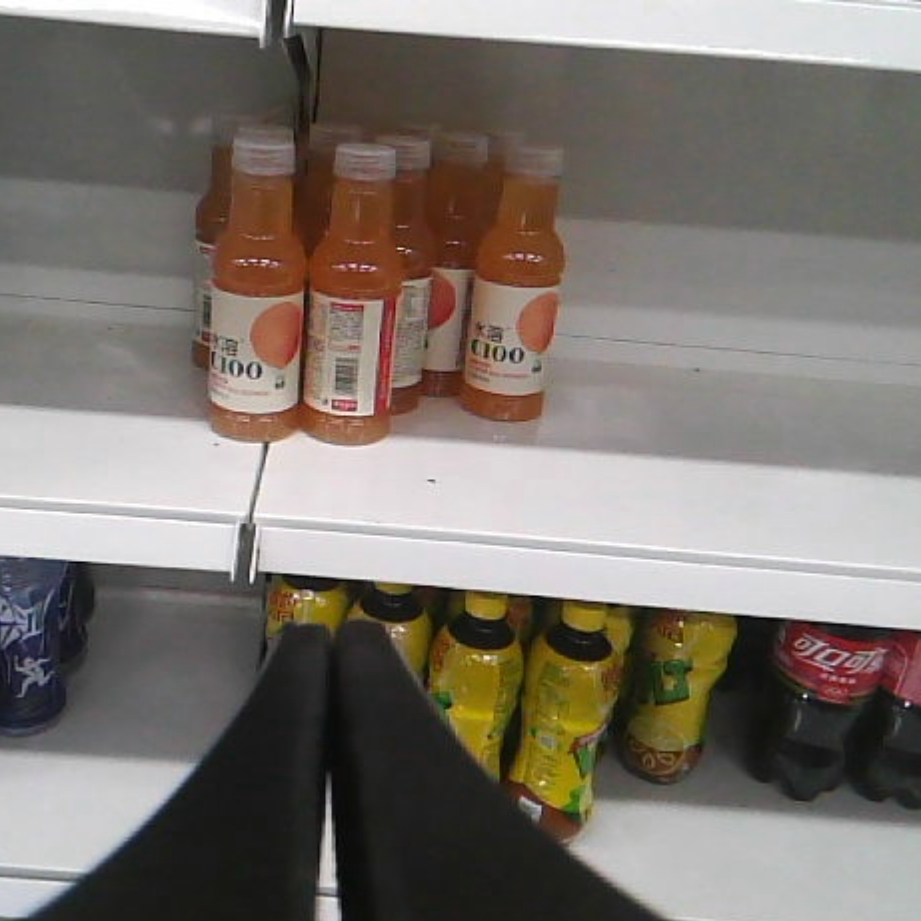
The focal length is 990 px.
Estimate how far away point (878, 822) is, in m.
0.804
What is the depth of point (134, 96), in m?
0.818
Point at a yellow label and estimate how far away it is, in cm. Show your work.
Location: (568, 698)
Endpoints: (524, 720), (600, 736)
Apparent size = √((600 − 524)² + (736 − 720)²) = 78 px
True size ≈ 5.4 cm
Depth = focal length × true size / apparent size = 990 × 5.4 / 78 = 68.5 cm
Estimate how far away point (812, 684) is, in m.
0.775
